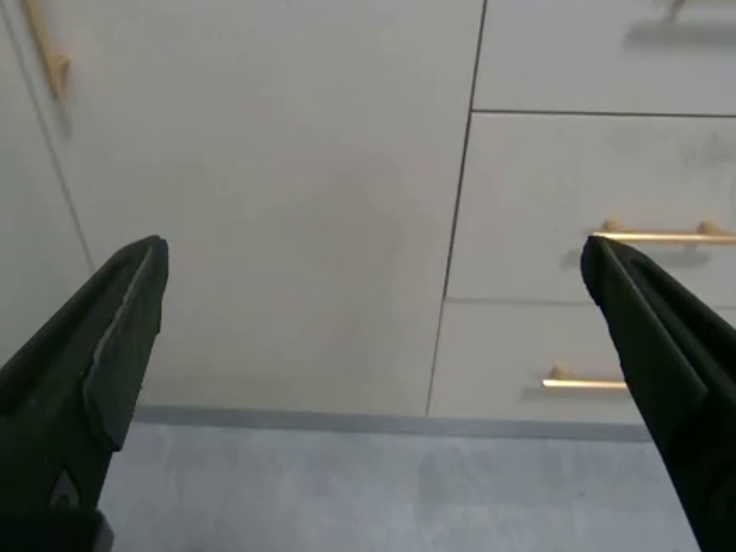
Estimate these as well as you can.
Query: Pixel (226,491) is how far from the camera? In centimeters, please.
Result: 76.2 centimeters
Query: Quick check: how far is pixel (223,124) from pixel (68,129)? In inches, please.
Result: 5.5 inches
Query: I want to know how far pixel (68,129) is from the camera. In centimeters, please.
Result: 47.5 centimeters
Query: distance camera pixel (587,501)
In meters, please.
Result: 0.747 meters
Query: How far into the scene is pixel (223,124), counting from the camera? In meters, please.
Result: 0.467 meters
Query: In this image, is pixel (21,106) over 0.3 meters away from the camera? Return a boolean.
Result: true
